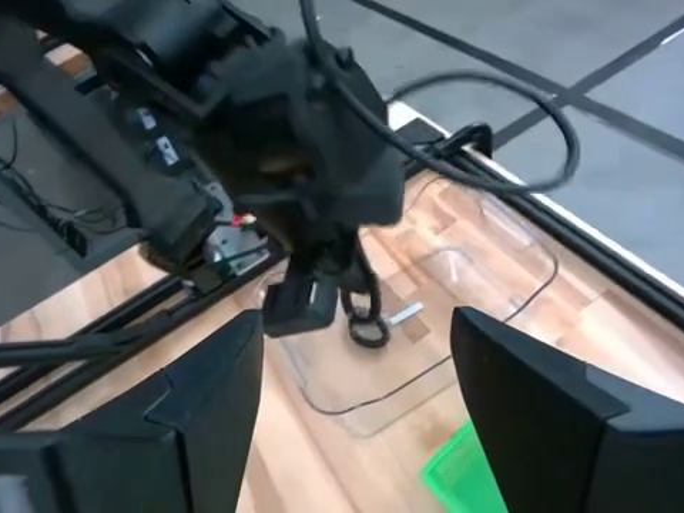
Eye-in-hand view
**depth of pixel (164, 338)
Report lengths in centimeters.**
58.7 cm

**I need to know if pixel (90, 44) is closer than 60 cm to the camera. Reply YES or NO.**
YES

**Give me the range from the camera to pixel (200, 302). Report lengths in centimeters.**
59.1 cm

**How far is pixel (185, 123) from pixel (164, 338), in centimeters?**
40.0 cm

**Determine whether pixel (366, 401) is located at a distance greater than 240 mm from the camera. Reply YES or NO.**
YES

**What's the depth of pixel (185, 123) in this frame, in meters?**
0.260 m

